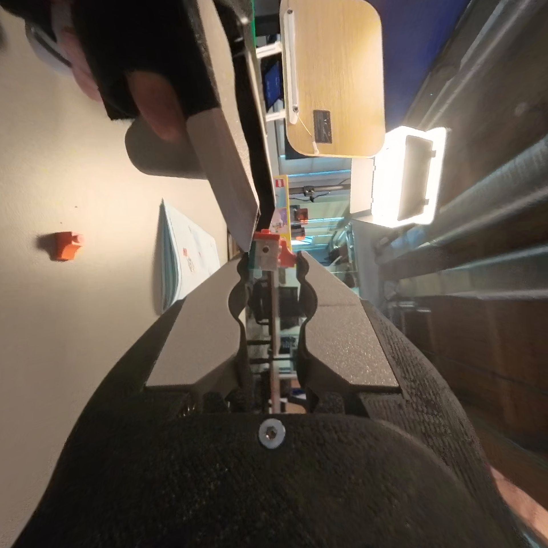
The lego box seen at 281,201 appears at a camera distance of 562 mm.
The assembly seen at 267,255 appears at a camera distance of 130 mm.
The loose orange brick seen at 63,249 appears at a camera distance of 136 mm.
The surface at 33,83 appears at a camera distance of 129 mm.
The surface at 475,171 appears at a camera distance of 2748 mm.
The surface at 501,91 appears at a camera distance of 2351 mm.
